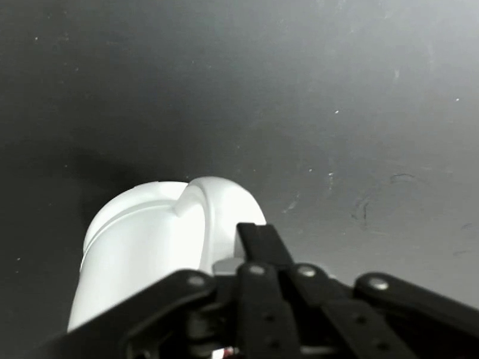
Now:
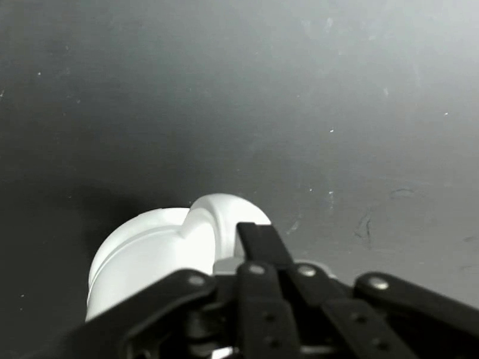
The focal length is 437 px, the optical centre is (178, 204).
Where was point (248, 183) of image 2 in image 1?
[248, 161]
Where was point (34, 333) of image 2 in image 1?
[29, 295]
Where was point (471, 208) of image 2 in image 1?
[472, 196]
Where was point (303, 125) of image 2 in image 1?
[308, 105]
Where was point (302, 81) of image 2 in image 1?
[310, 58]
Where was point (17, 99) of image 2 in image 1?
[13, 64]
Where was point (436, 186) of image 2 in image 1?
[439, 173]
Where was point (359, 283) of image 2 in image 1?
on the gripper
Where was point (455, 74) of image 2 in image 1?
[471, 58]
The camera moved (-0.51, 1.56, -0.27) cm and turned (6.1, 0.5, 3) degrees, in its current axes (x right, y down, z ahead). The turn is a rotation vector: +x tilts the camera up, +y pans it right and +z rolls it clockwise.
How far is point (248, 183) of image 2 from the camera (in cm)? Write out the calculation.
Match in image 1: (248, 161)
Lens distortion: small
Corrected for the turn = (248, 161) rotated by (-6.1, -0.5, -3) degrees = (243, 204)
Shift in y = 204 - 183 = 21 px
Pixels from centre = 204 - 204 = 0 px
Depth = (focal length * move down - pixels from centre * move ahead) / shift = (437 * 1.56 - 0 * (-0.27)) / 21 = (681.72 - 0) / 21 = 681.72 / 21 = 32.5 cm
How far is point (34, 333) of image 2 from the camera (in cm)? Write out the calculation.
Match in image 1: (29, 295)
Lens distortion: small
Corrected for the turn = (29, 295) rotated by (-6.1, -0.5, -3) degrees = (27, 353)
Shift in y = 353 - 333 = 20 px
Pixels from centre = 353 - 204 = 149 px
Depth = (focal length * move down - pixels from centre * move ahead) / shift = (437 * 1.56 - 149 * (-0.27)) / 20 = (681.72 - (-40.23)) / 20 = 721.95 / 20 = 36.1 cm
